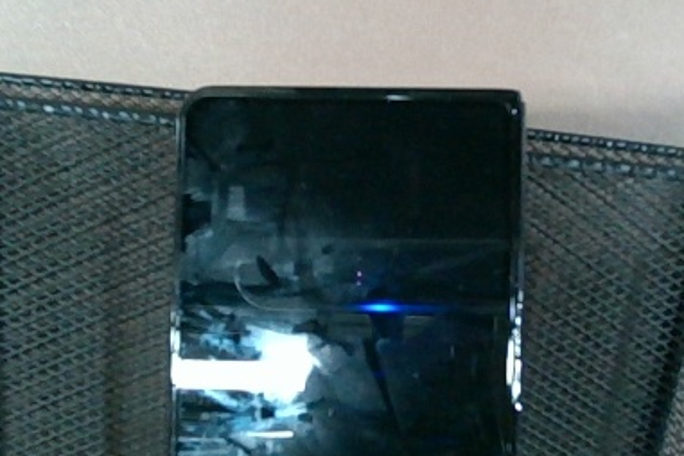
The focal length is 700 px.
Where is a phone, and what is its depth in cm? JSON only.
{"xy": [349, 289], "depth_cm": 14.1}
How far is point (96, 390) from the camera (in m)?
0.237
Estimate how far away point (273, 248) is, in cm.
14.0
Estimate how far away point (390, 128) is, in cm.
13.9
